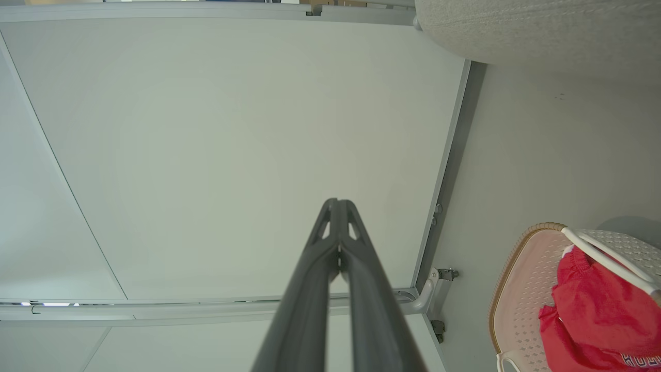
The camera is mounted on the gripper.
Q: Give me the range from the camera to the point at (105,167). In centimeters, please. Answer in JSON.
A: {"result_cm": 74.3}
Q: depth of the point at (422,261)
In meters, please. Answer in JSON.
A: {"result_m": 1.084}
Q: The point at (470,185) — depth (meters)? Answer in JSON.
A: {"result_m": 0.782}
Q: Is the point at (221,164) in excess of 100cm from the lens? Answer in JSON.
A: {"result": false}
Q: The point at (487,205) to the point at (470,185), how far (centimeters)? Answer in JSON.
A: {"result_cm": 9.4}
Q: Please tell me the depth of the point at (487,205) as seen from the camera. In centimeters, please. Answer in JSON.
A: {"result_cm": 70.8}
